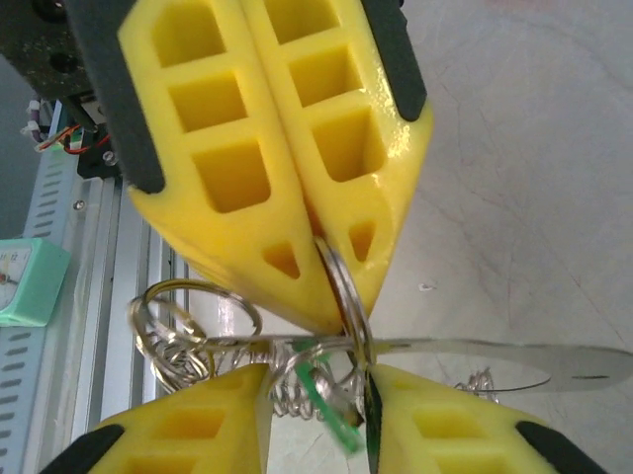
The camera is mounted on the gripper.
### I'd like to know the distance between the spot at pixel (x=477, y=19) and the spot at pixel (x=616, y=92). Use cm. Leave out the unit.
13.7

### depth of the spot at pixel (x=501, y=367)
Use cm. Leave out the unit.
22.5

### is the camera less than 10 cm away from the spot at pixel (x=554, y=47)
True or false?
False.

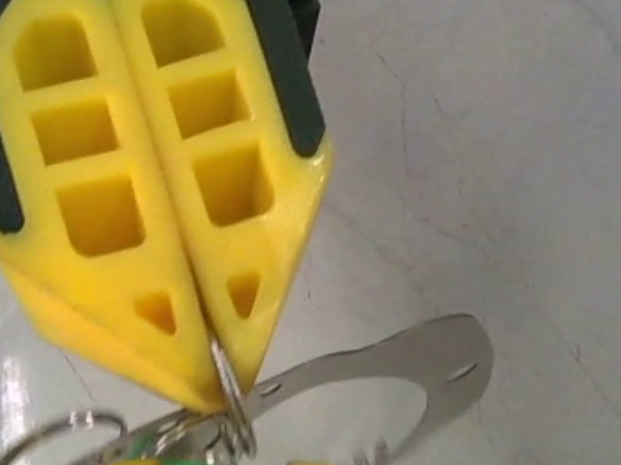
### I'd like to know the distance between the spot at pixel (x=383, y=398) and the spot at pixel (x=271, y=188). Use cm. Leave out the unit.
21.4

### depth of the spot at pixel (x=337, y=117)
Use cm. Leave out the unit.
37.4

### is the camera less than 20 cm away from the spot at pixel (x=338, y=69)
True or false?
False.

